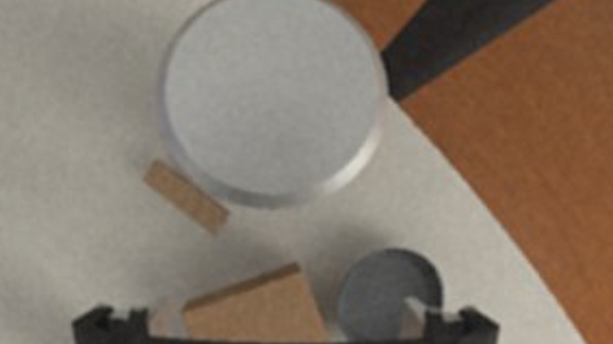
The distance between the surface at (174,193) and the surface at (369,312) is 5.2 inches.
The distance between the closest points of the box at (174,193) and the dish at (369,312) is 2.8 inches.
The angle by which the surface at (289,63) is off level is 0 deg.
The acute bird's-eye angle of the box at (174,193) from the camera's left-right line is 36 deg.
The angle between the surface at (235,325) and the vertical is 90 deg.
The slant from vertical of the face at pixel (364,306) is 90 deg.
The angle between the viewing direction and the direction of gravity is 8 deg.
